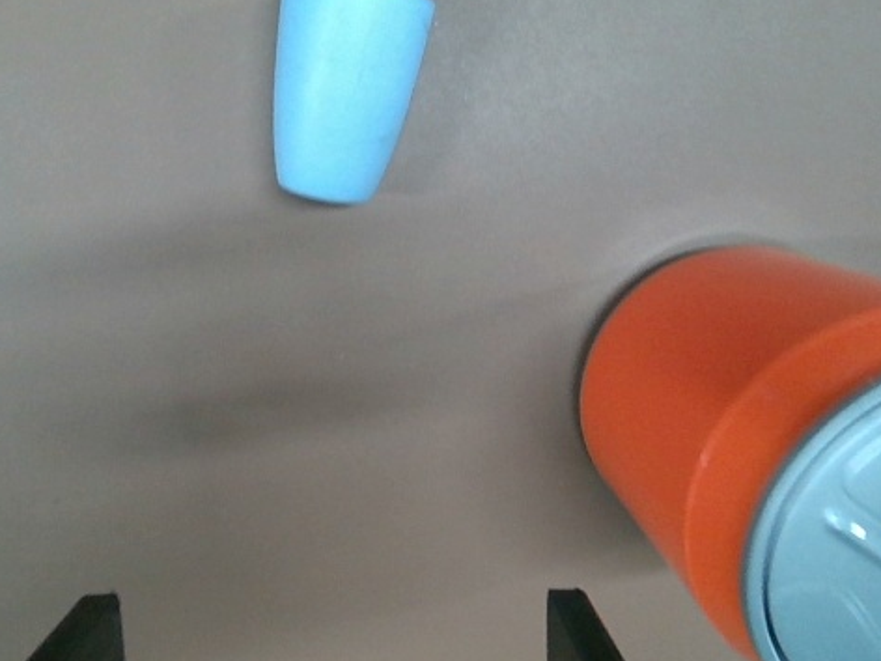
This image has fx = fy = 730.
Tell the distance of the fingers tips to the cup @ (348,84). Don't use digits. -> Twenty-six centimetres.
